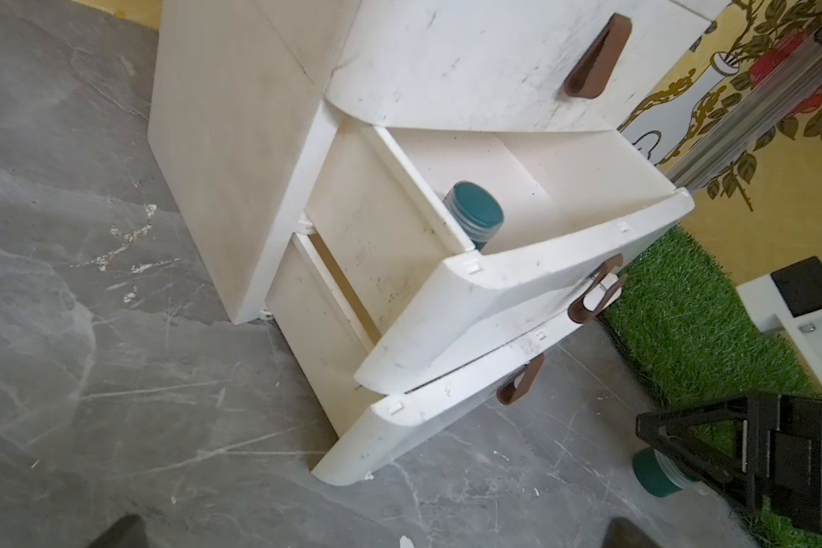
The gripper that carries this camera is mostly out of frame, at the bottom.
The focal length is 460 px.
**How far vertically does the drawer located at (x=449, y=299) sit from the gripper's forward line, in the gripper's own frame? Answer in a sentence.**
To line the gripper up with the drawer located at (x=449, y=299) in its own frame, it must move 0.010 m up.

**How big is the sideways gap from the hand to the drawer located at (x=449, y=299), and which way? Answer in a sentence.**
I need to move sideways to line up with the drawer located at (x=449, y=299), and the move is 0.028 m right.

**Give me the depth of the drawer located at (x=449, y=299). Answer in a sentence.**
The camera is separated from the drawer located at (x=449, y=299) by 0.161 m.

